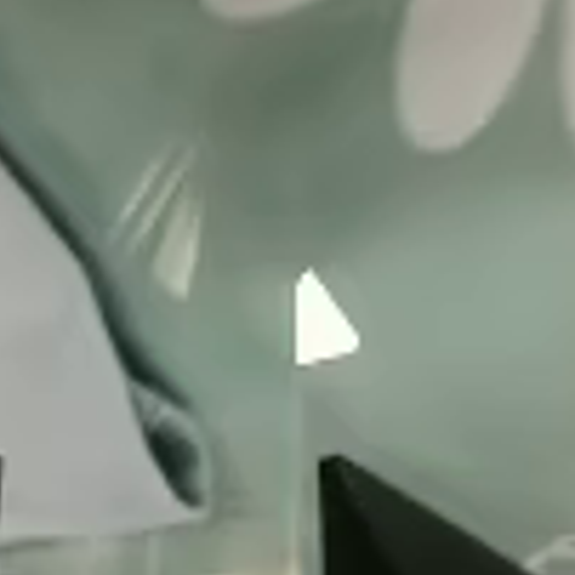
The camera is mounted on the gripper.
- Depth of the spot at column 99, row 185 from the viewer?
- Its depth is about 19.3 centimetres.
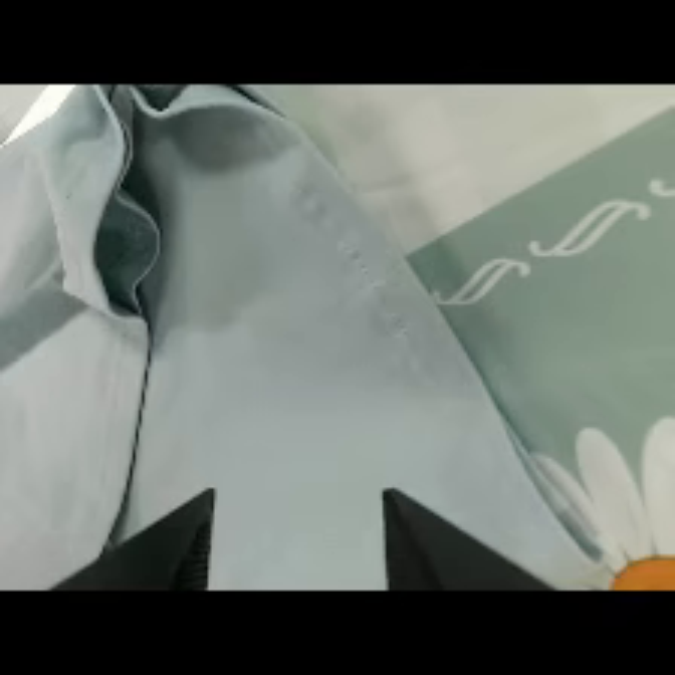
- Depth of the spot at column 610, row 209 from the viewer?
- Its depth is about 18.9 centimetres.
